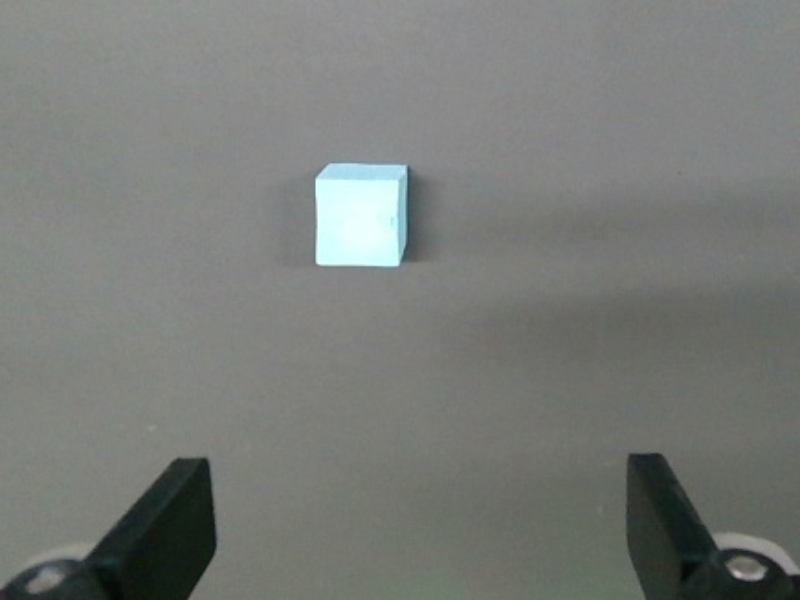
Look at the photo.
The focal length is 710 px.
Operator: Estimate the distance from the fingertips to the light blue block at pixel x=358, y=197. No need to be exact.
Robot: 13 inches
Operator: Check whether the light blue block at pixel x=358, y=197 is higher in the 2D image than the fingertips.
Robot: yes
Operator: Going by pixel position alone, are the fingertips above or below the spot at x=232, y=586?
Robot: above
